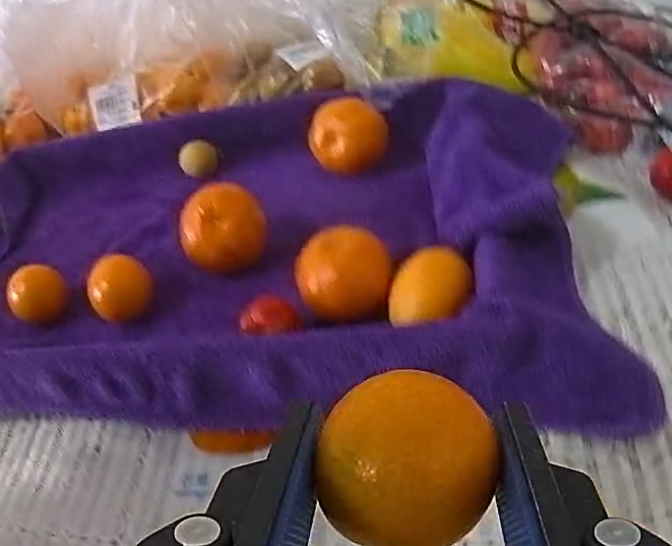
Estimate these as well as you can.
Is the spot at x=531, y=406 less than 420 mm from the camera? Yes
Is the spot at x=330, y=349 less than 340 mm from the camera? Yes
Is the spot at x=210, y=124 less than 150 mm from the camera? No
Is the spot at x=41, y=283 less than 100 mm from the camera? No
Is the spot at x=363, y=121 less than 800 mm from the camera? Yes
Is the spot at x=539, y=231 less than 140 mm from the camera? No
